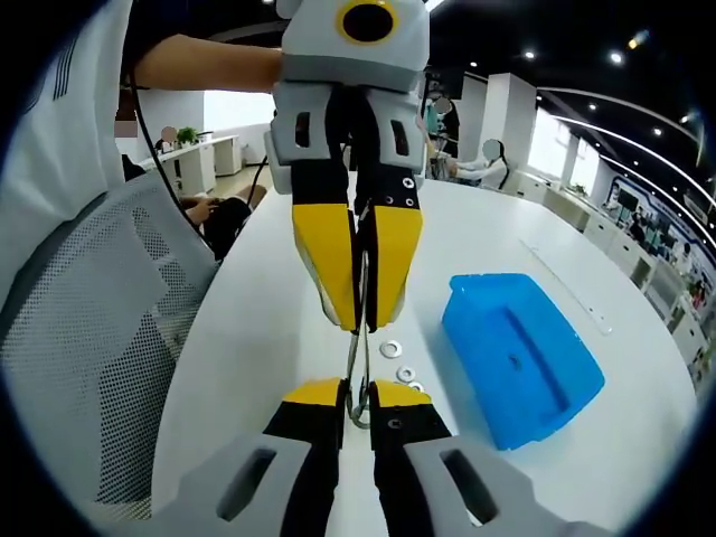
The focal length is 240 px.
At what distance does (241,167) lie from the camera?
3.746 metres

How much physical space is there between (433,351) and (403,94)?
207mm

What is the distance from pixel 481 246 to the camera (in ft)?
1.284

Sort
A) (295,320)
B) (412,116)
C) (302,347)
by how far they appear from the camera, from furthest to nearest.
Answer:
(295,320), (302,347), (412,116)

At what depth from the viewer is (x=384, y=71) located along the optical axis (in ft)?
0.301

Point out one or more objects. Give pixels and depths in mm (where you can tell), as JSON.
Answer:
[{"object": "blue container", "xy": [470, 348], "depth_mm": 182}, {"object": "tweezers", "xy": [355, 355]}, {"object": "desk", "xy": [257, 337], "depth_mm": 197}]

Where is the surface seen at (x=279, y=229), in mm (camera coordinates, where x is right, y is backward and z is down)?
(-132, -367, -72)

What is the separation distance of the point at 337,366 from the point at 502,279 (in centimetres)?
19.5

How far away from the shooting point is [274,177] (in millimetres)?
89

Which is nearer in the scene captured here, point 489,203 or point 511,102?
point 489,203

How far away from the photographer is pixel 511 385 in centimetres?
12.7

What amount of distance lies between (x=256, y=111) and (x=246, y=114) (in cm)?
20.9

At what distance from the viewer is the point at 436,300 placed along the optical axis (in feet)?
0.865

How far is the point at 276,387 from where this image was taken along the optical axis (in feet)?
0.530

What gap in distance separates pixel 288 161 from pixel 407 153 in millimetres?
54

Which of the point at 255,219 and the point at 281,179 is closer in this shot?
the point at 281,179

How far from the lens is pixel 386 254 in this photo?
0.085m

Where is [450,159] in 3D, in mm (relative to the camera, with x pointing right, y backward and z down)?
(929, -2100, -1174)
